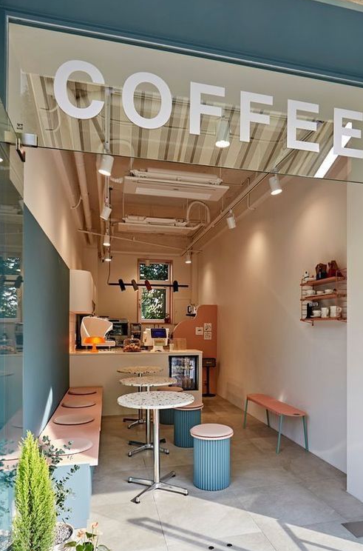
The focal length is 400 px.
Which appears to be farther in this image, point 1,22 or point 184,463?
point 184,463

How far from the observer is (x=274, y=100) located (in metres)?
2.86

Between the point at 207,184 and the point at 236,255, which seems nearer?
the point at 207,184

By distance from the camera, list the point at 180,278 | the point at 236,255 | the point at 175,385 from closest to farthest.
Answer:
the point at 175,385 → the point at 236,255 → the point at 180,278

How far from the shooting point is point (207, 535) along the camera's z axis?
8.97 ft

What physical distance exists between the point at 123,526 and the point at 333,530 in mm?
1596

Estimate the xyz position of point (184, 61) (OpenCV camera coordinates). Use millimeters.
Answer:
(29, -1444, 2864)

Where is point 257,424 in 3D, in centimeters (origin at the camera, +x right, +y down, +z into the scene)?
(119, 234, 595)

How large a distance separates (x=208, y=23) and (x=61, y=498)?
3.09m

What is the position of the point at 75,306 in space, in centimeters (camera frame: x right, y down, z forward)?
(-168, 52, 640)

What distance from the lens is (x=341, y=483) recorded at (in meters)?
3.64

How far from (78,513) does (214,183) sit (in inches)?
162

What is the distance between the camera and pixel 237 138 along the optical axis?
9.07ft

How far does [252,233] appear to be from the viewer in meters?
7.05

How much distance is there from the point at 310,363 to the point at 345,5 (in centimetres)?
362

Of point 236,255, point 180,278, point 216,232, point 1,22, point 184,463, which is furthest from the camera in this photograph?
point 180,278

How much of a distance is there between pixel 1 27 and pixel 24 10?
0.60 feet

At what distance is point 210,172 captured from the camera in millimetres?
5532

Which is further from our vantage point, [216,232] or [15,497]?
[216,232]

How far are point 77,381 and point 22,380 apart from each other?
3.95 metres

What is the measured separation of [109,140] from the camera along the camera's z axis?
2.62m

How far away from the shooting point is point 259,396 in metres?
5.83

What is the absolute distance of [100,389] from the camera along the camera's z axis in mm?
6048
